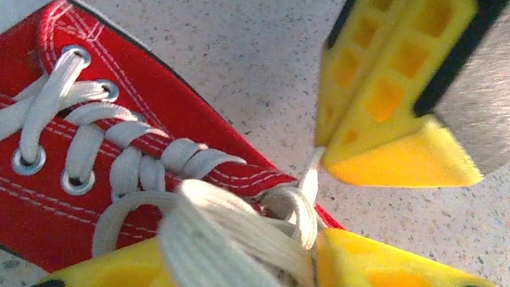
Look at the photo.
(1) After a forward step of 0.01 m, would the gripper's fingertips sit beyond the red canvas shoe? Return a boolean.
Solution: False
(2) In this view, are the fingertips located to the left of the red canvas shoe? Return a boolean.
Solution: False
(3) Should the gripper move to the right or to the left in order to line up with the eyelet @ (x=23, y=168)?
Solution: left
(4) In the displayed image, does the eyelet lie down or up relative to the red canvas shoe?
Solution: down
